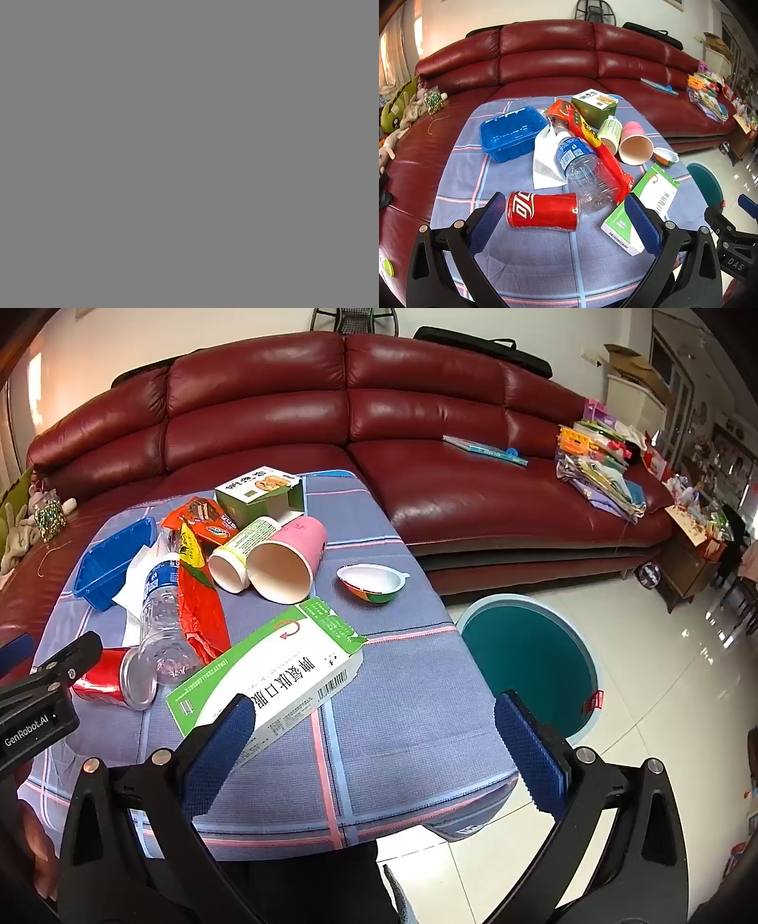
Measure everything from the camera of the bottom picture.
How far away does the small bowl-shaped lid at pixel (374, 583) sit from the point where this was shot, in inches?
11.7 in.
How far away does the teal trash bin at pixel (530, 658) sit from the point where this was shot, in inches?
17.0 in.
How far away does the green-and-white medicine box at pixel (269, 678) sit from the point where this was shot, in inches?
8.0 in.
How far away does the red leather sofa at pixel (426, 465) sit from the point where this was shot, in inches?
29.5 in.
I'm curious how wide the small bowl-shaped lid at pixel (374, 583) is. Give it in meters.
0.068 m.
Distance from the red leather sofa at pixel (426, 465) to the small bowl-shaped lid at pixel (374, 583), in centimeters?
61.8 cm.
